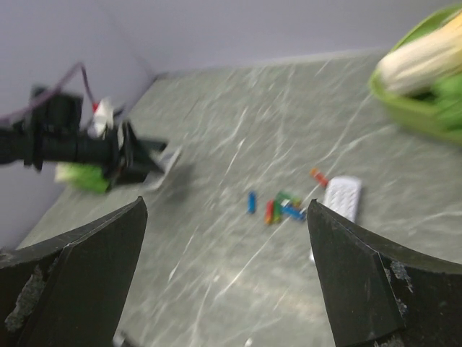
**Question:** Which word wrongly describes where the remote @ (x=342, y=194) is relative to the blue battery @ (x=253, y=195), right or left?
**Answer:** left

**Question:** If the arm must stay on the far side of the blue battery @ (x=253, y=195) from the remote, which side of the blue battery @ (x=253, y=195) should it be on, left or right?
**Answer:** left

